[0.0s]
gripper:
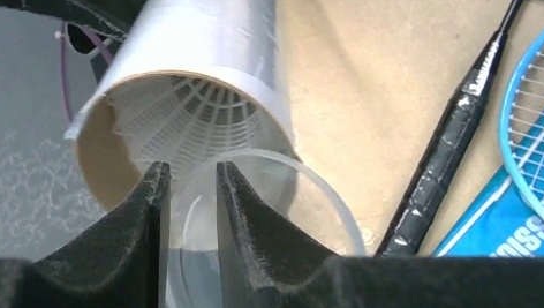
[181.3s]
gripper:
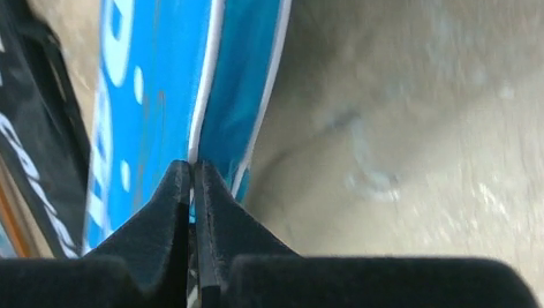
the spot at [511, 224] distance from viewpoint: 26 centimeters.
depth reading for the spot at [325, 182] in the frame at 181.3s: 32 centimeters.
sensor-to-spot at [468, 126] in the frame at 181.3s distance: 25 centimeters.
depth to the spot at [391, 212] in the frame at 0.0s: 40 centimeters.
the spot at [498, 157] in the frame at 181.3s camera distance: 25 centimeters.
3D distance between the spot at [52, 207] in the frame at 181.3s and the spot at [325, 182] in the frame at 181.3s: 38 centimeters.
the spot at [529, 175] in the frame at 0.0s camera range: 35 centimeters.
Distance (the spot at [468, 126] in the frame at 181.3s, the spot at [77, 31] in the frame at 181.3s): 32 centimeters.
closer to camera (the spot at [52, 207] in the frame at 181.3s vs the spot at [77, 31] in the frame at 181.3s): The spot at [77, 31] in the frame at 181.3s.
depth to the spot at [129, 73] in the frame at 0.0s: 15 centimeters.
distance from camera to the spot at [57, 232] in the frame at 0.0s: 54 centimeters.
